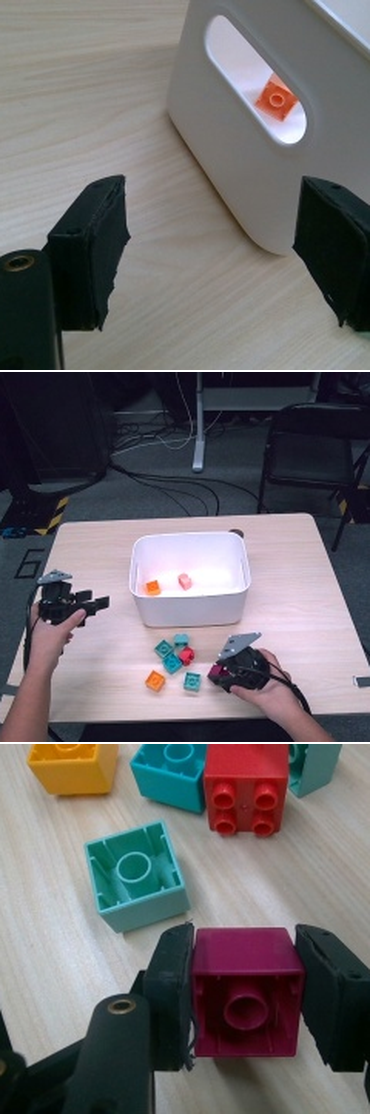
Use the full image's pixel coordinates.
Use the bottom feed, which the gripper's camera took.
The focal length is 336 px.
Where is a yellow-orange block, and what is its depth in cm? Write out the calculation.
Position in the image: (74, 764)
Edge pixels: (31, 770), (116, 770)
Apparent size = 116 - 31 = 85 px
Real size ≈ 3.7 cm
Distance = focal length * real size / apparent size = 336 * 3.7 / 85 = 14.6 cm
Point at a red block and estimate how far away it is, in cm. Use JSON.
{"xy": [244, 784], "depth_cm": 12.6}
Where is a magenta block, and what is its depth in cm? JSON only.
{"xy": [244, 992], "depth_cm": 8.9}
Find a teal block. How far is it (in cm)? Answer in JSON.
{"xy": [170, 769], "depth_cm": 14.7}
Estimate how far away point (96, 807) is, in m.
0.163
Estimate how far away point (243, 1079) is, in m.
0.113
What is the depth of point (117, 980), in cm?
12.9
